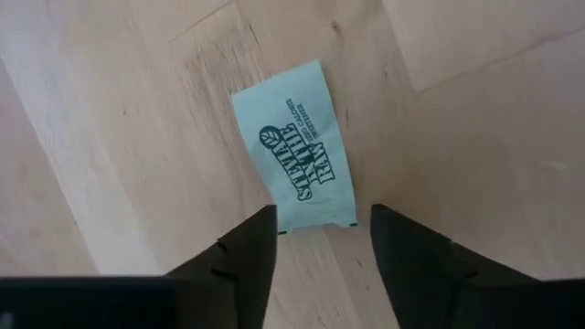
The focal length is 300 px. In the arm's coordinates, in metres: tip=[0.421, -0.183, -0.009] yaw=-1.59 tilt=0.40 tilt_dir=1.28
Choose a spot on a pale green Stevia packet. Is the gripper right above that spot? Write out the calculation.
Pale green Stevia packet: pixel (298, 160)
Spot straight below the gripper: (322, 215)
Gap right in the image ≈ -0.004 m
Gap up in the image ≈ 0.024 m
Image right, in the arm's axes = (cos(yaw), sin(yaw)) = (cos(-1.59), sin(-1.59)) = (-0.019, -1.000)
Image up, in the arm's axes = (-sin(yaw), cos(yaw)) = (1.000, -0.019)
Move = gap right · image right + gap up · image up = -0.004 · (-0.019, -1.000) + 0.024 · (1.000, -0.019) = (0.024, 0.004) m
Goal = tip + move = (0.421, -0.183) + (0.024, 0.004) = (0.445, -0.179) m
Length of the move = √(0.024² + 0.004²) = 0.024 m
Lined up (within 0.02 m)? 0.024 ≥ 0.02, so no
